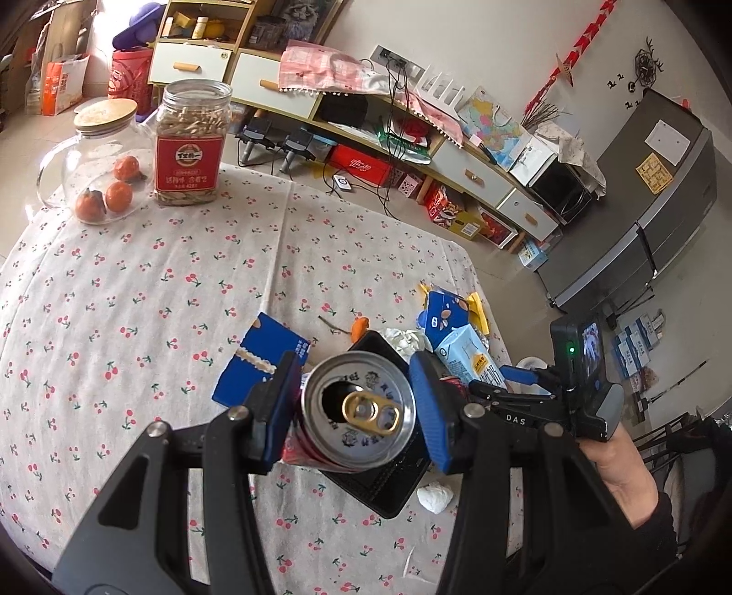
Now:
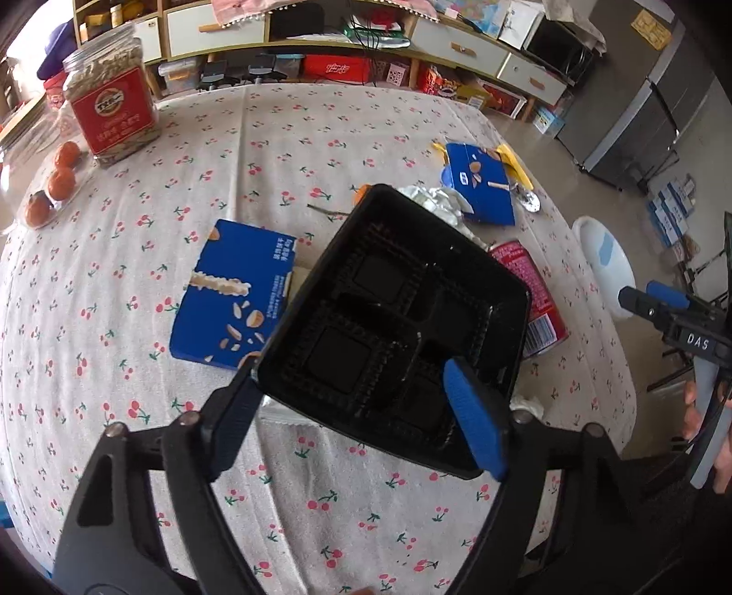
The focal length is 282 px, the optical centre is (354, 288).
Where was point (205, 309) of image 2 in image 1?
[243, 375]
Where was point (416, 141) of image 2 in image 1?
[407, 279]
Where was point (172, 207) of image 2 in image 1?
[218, 277]
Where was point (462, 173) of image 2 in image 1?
[434, 317]
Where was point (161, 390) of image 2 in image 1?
[186, 417]
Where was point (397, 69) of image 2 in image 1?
[411, 182]
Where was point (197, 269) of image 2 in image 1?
[242, 345]
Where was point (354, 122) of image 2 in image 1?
[366, 250]
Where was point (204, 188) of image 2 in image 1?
[246, 273]
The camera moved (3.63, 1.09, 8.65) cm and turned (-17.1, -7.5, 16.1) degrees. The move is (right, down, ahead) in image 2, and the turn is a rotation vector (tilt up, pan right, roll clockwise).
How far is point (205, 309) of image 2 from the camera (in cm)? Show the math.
Match in image 1: (243, 375)
Lens distortion: too large to triangulate
Estimated depth: about 13.9 cm
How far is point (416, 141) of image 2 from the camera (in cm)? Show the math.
Match in image 1: (407, 279)
Lens distortion: too large to triangulate
Estimated depth: about 29.2 cm
